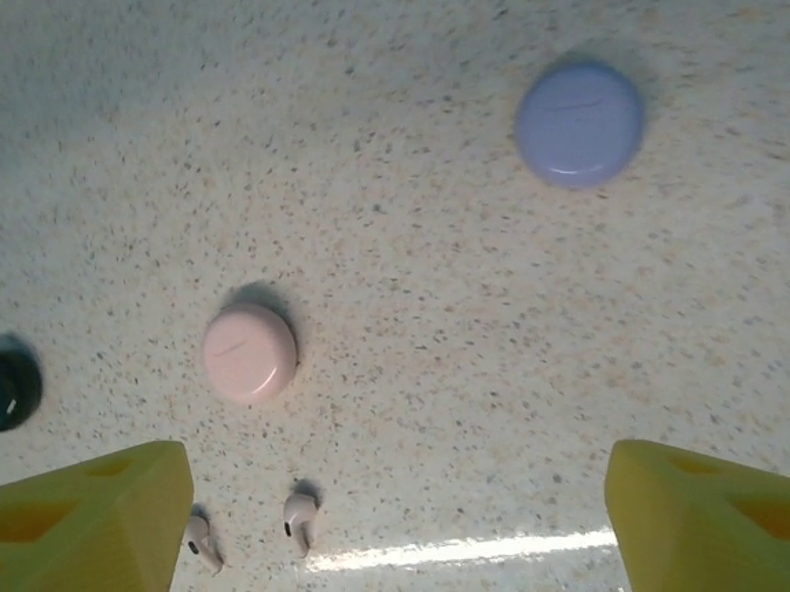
[request] The black case located at (3, 392) or the pink case located at (247, 353): which is farther from the fingertips of the gripper? Return JSON.
[reply] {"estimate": "black case"}
[request] in terms of distance from the camera, is the black case located at (3, 392) farther or closer than the purple case located at (577, 124)? Return JSON.
[reply] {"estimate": "farther"}
[request] For the black case located at (3, 392) to end up at the purple case located at (577, 124), does it shift right or left? Return JSON.
[reply] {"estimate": "right"}
